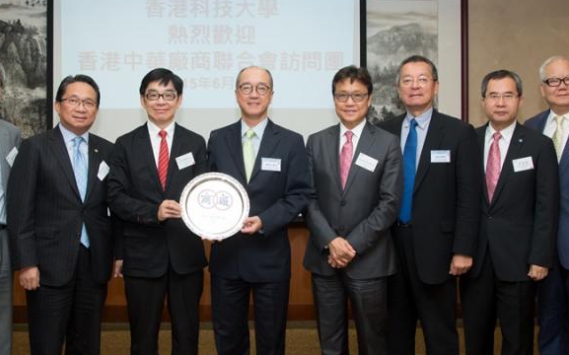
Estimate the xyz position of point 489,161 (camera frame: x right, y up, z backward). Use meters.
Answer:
(1.04, 0.09, -3.41)

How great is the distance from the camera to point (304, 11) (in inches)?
226

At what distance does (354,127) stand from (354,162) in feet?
0.61

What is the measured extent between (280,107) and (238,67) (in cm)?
52

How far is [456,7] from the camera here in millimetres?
5983

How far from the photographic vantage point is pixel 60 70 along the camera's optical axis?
553 cm

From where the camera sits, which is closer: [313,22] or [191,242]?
[191,242]

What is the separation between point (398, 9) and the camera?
232 inches

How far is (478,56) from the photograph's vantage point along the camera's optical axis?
6.04m

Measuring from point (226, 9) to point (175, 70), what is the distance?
71cm

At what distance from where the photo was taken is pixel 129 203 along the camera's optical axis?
2.97 meters

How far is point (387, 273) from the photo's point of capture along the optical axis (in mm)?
3205

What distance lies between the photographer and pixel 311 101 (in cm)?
582

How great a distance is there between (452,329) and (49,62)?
4.02 meters

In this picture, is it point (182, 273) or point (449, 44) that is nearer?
point (182, 273)

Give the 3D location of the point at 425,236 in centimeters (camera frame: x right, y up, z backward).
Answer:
(68, -28, -321)

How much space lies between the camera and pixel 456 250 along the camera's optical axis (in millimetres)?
3236

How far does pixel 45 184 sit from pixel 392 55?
3.77m

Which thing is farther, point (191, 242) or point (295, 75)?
point (295, 75)

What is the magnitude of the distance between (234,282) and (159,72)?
1082 mm

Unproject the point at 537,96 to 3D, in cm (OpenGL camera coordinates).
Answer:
(233, 76, -619)
